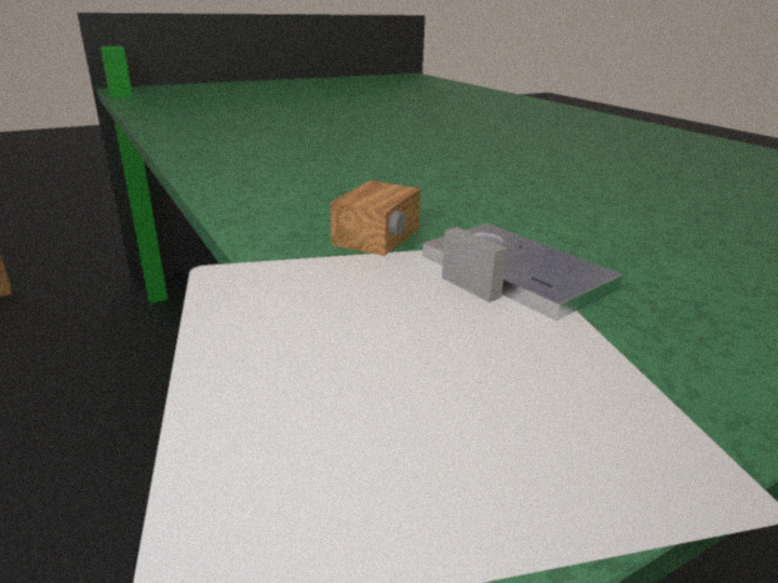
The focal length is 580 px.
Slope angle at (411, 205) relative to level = 90 deg
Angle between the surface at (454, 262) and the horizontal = 90 deg
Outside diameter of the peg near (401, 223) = 2.7 cm
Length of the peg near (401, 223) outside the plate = 0.9 cm
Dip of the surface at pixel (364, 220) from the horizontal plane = 90 deg
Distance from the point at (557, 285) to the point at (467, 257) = 9.1 cm
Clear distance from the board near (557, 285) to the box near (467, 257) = 0.6 cm
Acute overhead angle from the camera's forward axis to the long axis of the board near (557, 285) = 40 deg
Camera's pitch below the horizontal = 27 deg
